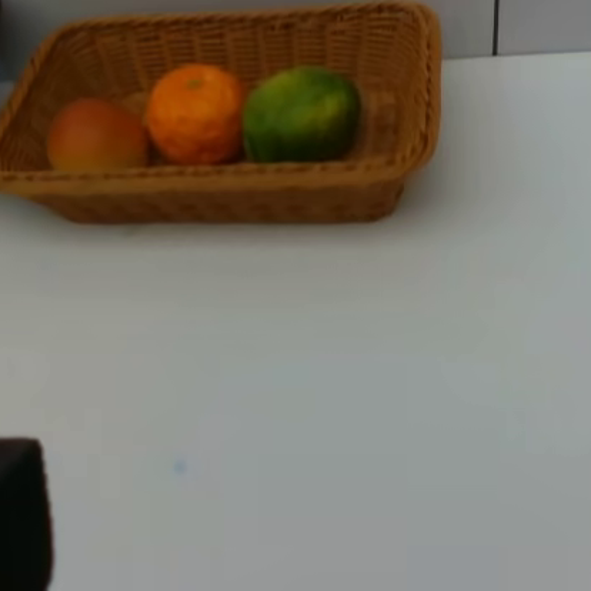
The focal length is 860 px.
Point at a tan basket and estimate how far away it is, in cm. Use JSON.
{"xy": [383, 42], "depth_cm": 63.5}
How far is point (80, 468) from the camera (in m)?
0.457
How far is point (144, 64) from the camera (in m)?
0.658
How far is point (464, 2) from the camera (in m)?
0.647
